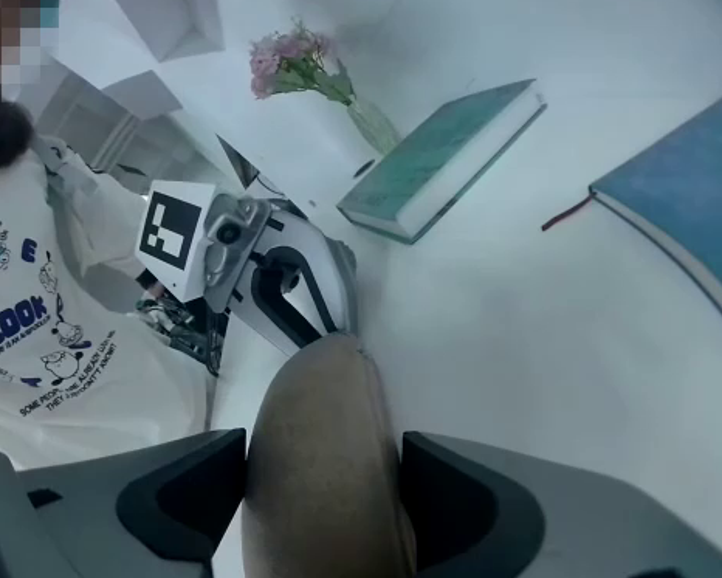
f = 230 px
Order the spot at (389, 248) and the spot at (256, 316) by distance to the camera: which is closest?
The spot at (256, 316)
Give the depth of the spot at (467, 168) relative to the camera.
200 mm
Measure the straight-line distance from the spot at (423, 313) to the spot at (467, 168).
148 mm
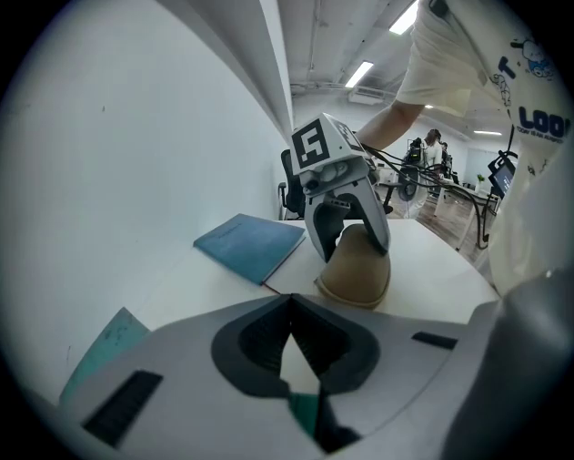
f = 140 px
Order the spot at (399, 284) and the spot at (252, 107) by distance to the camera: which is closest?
The spot at (399, 284)
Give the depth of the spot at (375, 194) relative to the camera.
150 mm
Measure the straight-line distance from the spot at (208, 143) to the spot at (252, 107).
527 mm
